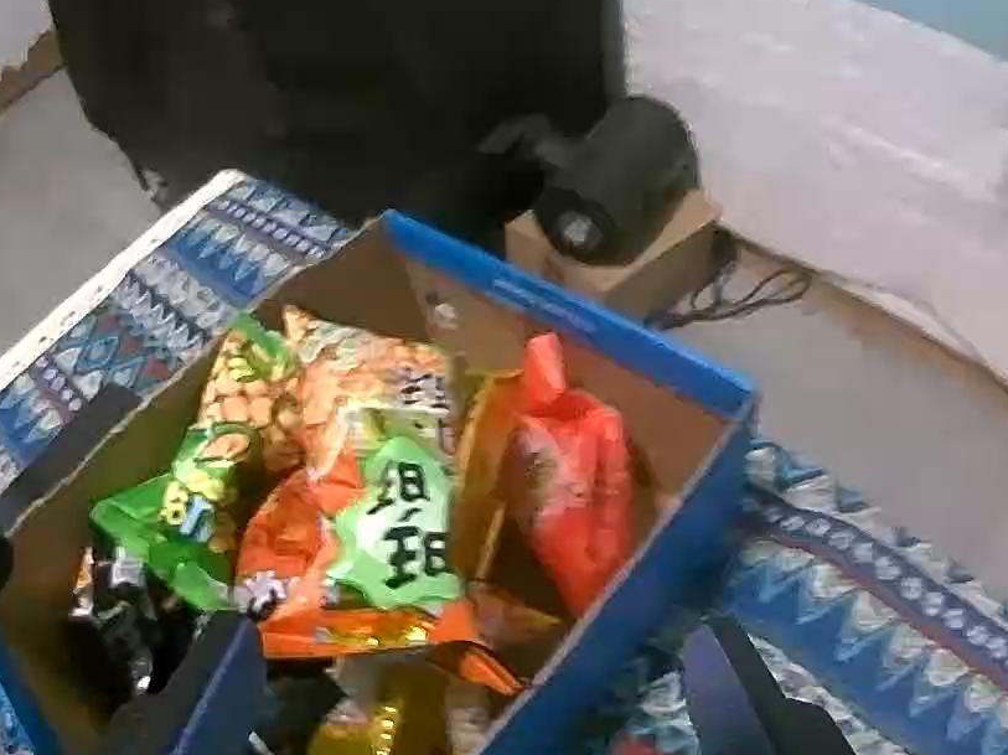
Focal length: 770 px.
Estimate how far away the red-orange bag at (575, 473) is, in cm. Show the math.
Physical size ≈ 4.8 cm
Edge pixels: (531, 478), (634, 467)
Size in pixels = √((634 − 531)² + (478 − 467)²) = 104 px
Distance from the camera = focal length × physical size / size in pixels = 770 × 4.8 / 104 = 35.5 cm
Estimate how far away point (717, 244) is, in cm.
100.1
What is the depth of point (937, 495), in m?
0.761
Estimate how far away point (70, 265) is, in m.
1.334
